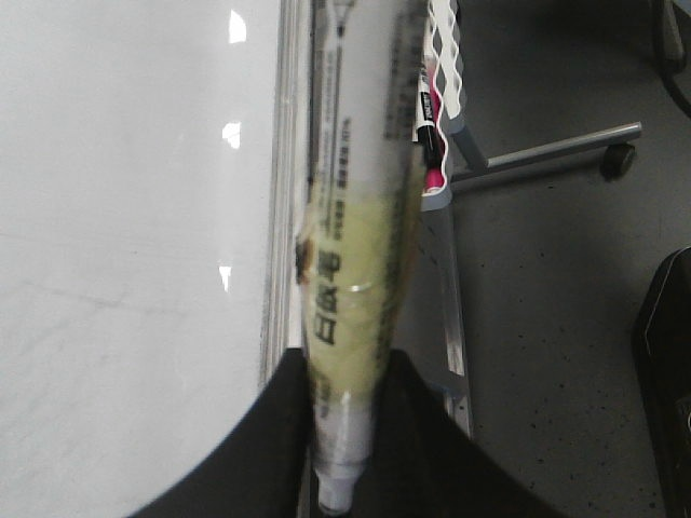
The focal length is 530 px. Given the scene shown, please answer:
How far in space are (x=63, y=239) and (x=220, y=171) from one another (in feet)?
0.242

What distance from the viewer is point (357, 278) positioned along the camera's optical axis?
0.312ft

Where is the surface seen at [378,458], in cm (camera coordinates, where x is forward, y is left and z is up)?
(10.1, -0.6, -4.2)

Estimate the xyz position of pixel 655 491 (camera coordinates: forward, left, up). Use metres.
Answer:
(0.834, -0.482, -0.395)

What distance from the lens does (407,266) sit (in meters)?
0.100

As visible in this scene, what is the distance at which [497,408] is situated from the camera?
0.969 m

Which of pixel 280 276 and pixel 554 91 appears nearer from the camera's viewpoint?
pixel 280 276

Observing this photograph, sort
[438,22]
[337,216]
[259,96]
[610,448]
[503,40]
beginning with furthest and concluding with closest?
[503,40] > [610,448] > [438,22] > [259,96] > [337,216]

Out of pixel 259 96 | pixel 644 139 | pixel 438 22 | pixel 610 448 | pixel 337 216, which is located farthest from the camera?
pixel 644 139

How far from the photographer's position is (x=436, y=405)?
90mm

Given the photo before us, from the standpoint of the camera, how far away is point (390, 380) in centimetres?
9.8

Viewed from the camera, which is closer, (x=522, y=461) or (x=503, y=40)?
(x=522, y=461)

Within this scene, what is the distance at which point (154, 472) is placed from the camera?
200 mm

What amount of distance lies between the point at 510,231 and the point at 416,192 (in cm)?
103.9

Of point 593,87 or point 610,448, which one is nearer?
point 610,448

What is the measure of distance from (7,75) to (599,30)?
1233 millimetres

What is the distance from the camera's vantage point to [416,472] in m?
0.071

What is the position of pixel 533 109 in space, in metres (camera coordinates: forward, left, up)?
(1.168, -0.409, 0.279)

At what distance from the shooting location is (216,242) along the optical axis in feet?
0.791

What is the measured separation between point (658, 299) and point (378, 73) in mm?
923

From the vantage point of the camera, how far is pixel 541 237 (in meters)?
1.053

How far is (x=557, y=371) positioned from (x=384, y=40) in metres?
0.984

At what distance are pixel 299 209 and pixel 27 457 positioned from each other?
14.3cm
